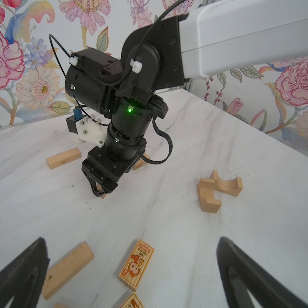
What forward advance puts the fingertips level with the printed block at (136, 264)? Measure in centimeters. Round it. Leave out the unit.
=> 10
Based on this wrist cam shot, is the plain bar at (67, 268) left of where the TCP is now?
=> Yes
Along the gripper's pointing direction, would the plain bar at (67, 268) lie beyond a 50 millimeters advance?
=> Yes
